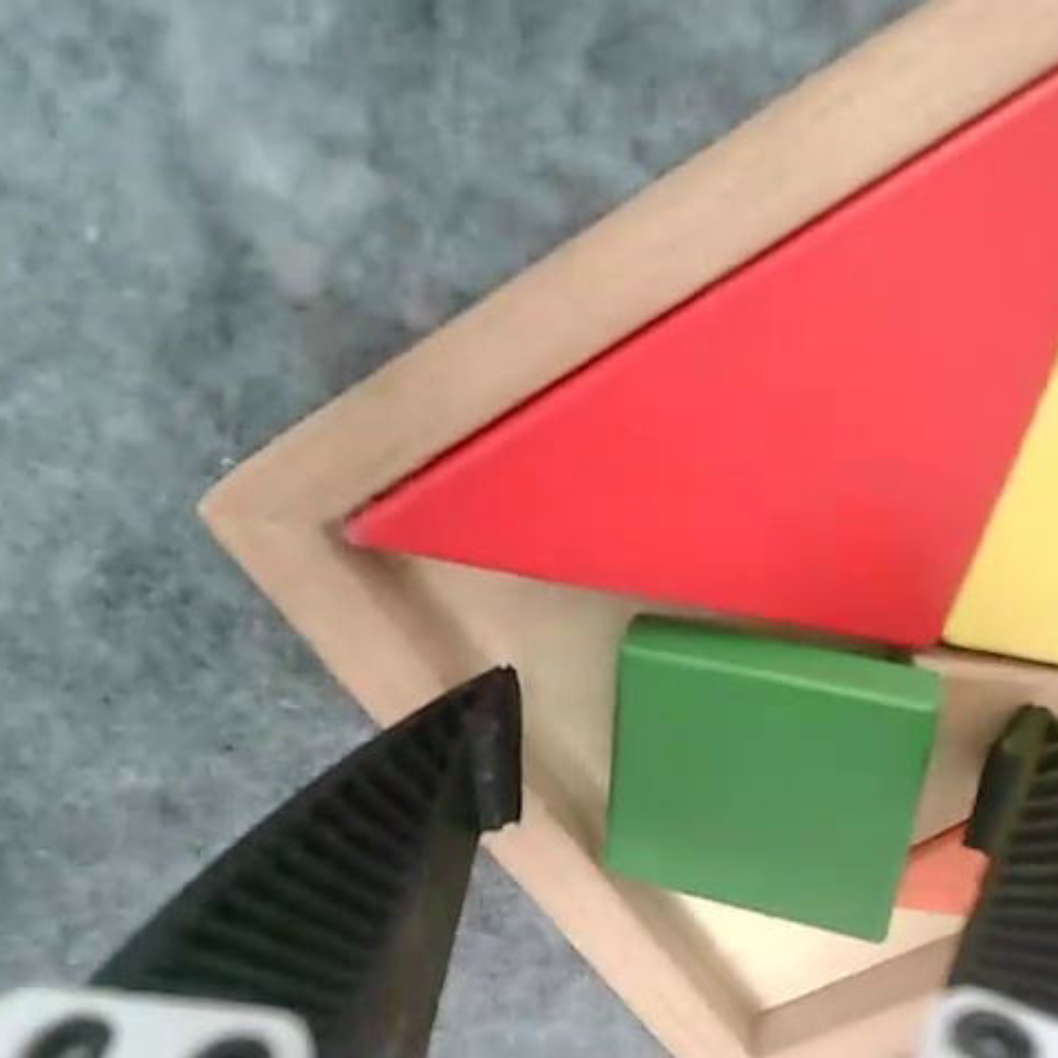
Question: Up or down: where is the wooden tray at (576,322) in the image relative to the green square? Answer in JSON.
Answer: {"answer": "up"}

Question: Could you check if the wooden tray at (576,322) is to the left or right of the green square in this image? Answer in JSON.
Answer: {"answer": "left"}

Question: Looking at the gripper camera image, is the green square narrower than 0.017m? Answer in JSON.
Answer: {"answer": false}

